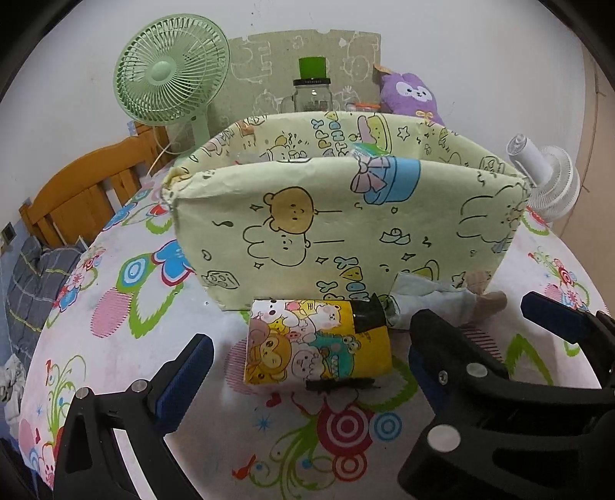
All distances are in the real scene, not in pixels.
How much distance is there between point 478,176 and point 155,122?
449 mm

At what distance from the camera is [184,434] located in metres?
0.094

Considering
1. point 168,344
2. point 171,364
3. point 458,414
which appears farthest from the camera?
point 168,344

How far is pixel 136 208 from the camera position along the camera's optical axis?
299 mm

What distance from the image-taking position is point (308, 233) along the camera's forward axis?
0.333ft

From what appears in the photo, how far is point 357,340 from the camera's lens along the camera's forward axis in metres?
0.107

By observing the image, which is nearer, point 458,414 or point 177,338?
point 458,414

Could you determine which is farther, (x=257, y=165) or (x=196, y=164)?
(x=196, y=164)

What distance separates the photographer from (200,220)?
0.091m

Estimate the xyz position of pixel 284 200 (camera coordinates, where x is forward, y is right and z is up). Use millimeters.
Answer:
(88, -10, 26)

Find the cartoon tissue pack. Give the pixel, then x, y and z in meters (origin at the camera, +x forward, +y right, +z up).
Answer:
(319, 342), at (0.108, 0.005, -0.035)

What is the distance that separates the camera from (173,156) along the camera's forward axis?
0.497 meters

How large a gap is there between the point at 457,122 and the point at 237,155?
66.6cm

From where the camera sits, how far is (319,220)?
97 mm

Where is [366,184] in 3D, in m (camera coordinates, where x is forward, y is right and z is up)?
(0.083, 0.021, 0.032)

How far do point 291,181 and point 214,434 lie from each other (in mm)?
128

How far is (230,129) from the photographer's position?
16.0 cm

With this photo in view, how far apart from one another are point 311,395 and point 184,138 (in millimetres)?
624
